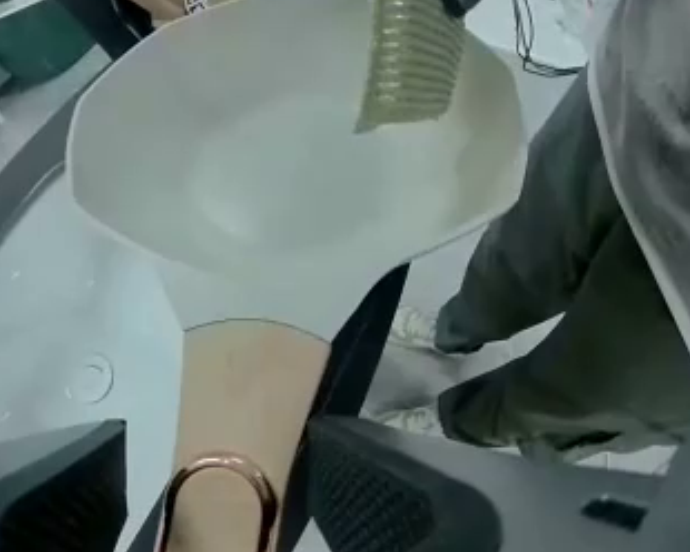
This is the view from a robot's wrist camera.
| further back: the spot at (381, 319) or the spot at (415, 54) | the spot at (381, 319) |
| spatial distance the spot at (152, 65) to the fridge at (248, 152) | no fridge in view |
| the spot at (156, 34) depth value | 8.9 inches |
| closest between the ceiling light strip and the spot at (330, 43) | can't see any ceiling light strip |
